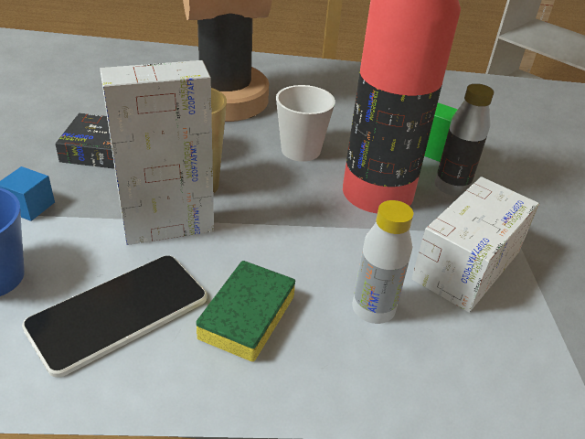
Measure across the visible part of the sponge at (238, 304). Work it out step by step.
Actual size ≈ 6.2 cm
Edges: (218, 292), (275, 326)
Size in pixels = √((275 − 218)² + (326 − 292)²) = 66 px
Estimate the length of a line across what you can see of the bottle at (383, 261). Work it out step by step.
Actual size ≈ 4.1 cm
Edges: (361, 256), (406, 267)
Size in pixels = √((406 − 361)² + (267 − 256)²) = 46 px
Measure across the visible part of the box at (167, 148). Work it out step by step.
Actual size ≈ 9.3 cm
Edges: (113, 156), (211, 142)
Size in pixels = √((211 − 113)² + (156 − 142)²) = 99 px
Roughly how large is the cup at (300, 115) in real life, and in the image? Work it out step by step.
Actual size ≈ 9.6 cm
Edges: (290, 158), (308, 86)
Size in pixels = √((308 − 290)² + (158 − 86)²) = 74 px
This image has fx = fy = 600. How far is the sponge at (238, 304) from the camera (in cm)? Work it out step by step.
Depth = focal length × actual size ÷ size in pixels = 600 × 6.2 ÷ 66 = 56.4 cm
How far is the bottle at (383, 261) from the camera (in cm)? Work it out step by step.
Depth = focal length × actual size ÷ size in pixels = 600 × 4.1 ÷ 46 = 53.5 cm
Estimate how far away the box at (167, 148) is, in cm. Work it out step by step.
Depth = focal length × actual size ÷ size in pixels = 600 × 9.3 ÷ 99 = 56.4 cm
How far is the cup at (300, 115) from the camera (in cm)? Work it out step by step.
Depth = focal length × actual size ÷ size in pixels = 600 × 9.6 ÷ 74 = 77.8 cm
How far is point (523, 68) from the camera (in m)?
2.386
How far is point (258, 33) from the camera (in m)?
3.202
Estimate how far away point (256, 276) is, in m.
0.573
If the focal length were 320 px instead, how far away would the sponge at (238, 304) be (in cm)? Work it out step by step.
Depth = focal length × actual size ÷ size in pixels = 320 × 6.2 ÷ 66 = 30.1 cm
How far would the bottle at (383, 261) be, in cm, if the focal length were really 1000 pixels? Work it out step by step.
Depth = focal length × actual size ÷ size in pixels = 1000 × 4.1 ÷ 46 = 89.1 cm
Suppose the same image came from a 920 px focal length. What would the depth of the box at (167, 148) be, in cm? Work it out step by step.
Depth = focal length × actual size ÷ size in pixels = 920 × 9.3 ÷ 99 = 86.4 cm
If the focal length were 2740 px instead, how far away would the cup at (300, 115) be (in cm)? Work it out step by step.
Depth = focal length × actual size ÷ size in pixels = 2740 × 9.6 ÷ 74 = 355.5 cm
